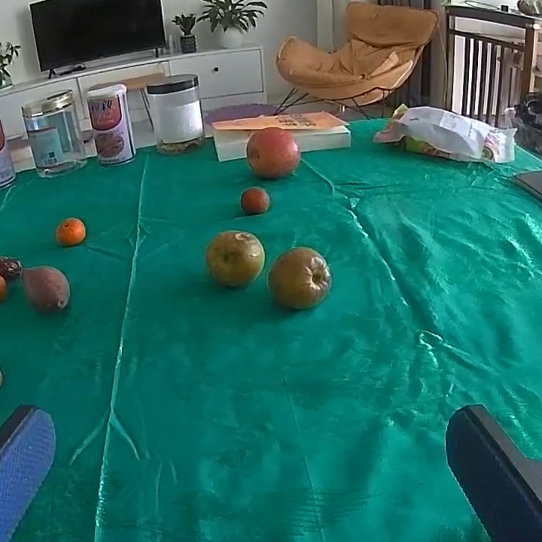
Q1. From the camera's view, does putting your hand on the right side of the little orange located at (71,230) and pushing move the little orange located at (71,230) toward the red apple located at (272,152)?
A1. no

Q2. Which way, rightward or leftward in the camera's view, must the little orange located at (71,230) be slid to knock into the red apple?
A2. rightward

